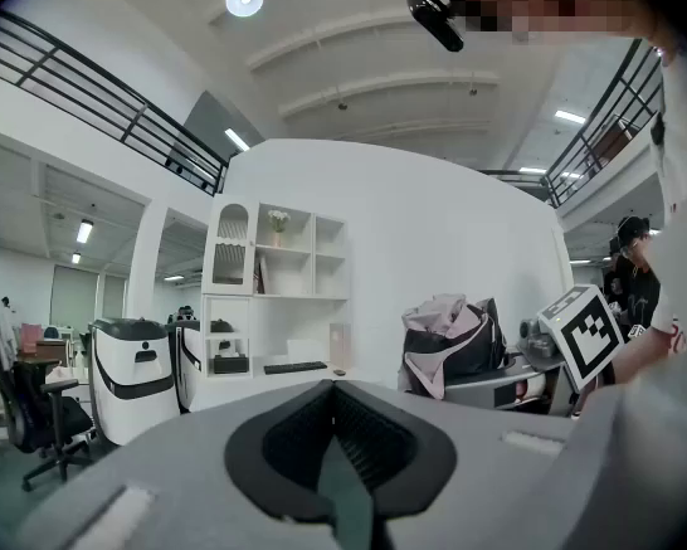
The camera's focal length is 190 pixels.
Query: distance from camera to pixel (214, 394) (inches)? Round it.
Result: Approximately 27 inches.
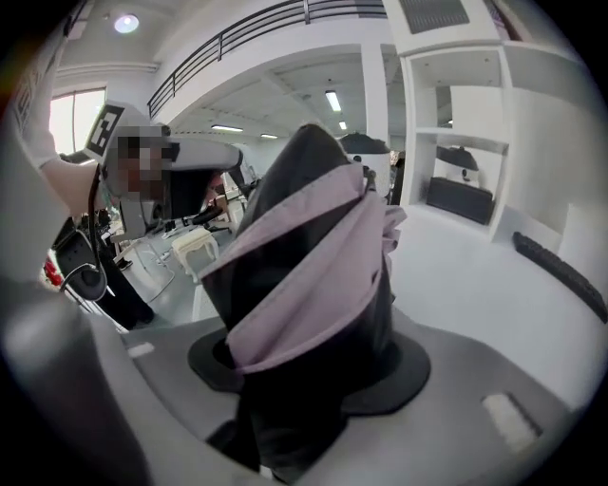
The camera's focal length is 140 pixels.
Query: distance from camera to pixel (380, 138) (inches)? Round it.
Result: Approximately 48 inches.
